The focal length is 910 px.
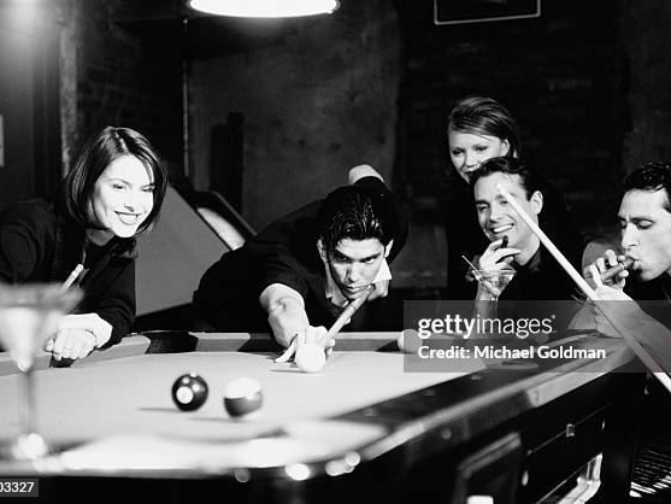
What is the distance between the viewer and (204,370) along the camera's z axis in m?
1.92

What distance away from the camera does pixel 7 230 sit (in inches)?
92.1

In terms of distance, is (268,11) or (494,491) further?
(268,11)

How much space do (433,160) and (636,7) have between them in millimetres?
1313

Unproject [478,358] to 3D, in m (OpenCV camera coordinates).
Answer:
(0.30, 0.23, 1.92)

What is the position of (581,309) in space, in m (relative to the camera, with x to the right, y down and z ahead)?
(0.71, 0.16, 2.61)

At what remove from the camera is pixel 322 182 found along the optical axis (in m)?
5.36

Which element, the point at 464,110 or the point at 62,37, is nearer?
the point at 464,110

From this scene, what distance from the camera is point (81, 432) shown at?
1212 millimetres

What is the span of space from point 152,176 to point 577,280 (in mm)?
1183

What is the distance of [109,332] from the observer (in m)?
2.16

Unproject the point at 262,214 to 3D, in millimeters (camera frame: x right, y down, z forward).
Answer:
(-442, -228, 5470)

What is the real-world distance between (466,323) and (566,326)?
45 cm

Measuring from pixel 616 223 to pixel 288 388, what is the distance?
3.42 metres

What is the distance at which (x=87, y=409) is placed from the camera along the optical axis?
141 cm

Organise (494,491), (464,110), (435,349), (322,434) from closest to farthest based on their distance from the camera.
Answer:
1. (322,434)
2. (494,491)
3. (435,349)
4. (464,110)

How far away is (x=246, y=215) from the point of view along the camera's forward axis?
5493 millimetres

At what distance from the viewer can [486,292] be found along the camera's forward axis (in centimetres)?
261

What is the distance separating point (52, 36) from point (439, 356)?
3.51 metres

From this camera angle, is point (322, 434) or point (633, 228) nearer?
point (322, 434)

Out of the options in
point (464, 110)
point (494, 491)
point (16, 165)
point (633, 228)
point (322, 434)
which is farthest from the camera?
point (16, 165)

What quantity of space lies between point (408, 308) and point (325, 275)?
2213 millimetres

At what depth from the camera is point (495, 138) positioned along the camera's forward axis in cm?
309
